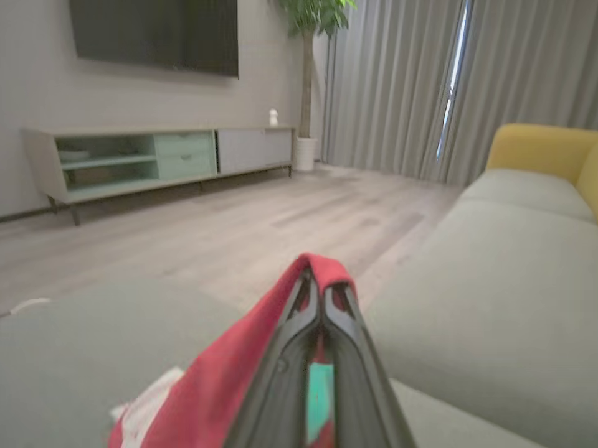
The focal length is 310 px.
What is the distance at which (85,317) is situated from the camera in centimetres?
45.9

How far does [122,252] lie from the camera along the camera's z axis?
58.16 inches

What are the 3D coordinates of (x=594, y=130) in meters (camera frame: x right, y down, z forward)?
(2.539, -0.817, 2.467)

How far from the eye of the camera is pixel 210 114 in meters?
2.671

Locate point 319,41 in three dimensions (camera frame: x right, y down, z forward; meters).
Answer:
(0.240, -2.053, 3.582)

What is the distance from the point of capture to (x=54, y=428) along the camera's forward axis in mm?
282

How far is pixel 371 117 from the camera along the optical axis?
3.615 m

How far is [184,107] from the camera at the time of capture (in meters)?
2.479

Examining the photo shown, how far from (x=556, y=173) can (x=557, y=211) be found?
1157mm

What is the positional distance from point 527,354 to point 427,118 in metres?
3.305

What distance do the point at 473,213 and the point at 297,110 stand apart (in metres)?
2.849

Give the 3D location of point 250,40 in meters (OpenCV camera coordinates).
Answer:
(-0.418, -1.605, 2.826)

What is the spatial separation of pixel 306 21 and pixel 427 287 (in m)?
3.130

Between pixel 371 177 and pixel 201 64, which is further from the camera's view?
pixel 371 177

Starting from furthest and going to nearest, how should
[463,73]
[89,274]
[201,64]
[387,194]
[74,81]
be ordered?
1. [463,73]
2. [387,194]
3. [201,64]
4. [74,81]
5. [89,274]

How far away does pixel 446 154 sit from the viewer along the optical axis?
3.223 m

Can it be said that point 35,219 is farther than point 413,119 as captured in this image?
No

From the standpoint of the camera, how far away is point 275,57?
311.1cm

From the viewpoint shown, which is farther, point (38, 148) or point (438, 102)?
point (438, 102)

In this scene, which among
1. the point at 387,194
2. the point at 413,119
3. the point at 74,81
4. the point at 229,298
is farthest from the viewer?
the point at 413,119

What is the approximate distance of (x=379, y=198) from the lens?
2.566 m

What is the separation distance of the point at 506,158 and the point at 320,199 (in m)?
1.430

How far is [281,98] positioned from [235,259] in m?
2.380
